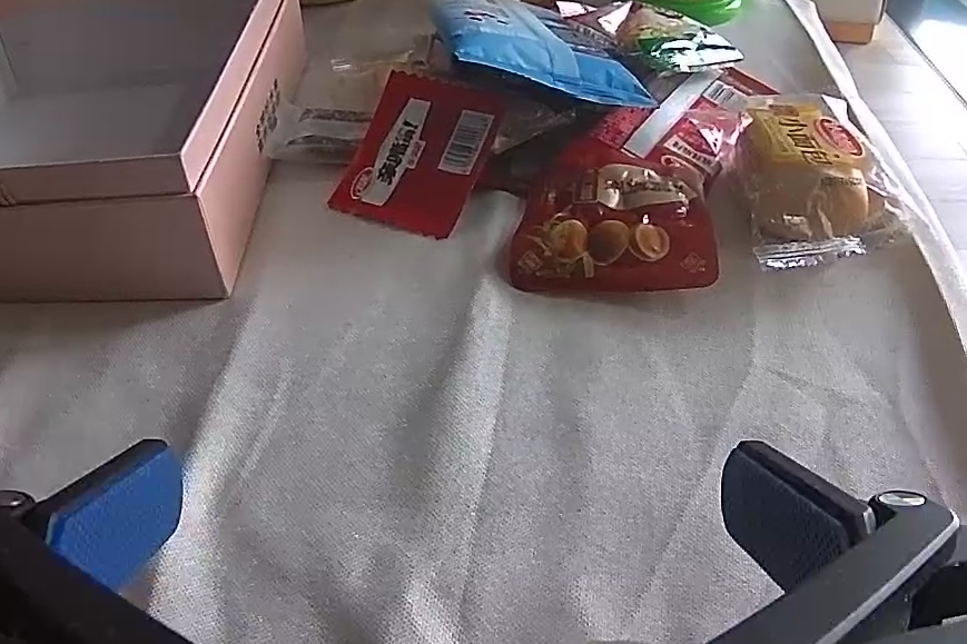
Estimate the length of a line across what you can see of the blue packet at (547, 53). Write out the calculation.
True size ≈ 10.2 cm
Endpoints: (431, 13), (644, 87)
Size in pixels = √((644 - 431)² + (87 - 13)²) = 225 px
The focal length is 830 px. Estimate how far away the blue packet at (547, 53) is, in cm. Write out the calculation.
Distance = focal length × true size / size in pixels = 830 × 10.2 / 225 = 37.6 cm
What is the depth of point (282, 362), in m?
0.289
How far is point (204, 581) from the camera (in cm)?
22.1
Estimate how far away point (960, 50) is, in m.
1.663
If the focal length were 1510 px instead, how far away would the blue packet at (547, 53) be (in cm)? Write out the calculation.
Distance = focal length × true size / size in pixels = 1510 × 10.2 / 225 = 68.5 cm
